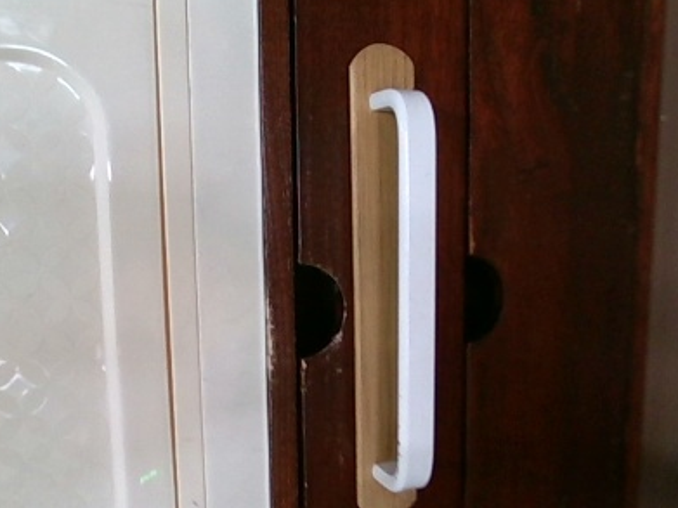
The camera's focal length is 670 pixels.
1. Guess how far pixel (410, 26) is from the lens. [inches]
11.4
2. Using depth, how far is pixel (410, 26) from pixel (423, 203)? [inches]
3.2
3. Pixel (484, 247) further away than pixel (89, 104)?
yes
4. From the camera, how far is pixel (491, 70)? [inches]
12.0
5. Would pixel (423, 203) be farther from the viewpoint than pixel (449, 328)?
no
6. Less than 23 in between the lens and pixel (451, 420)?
yes
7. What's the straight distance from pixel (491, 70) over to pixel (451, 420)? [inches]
6.3
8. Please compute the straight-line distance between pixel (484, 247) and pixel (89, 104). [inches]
7.1
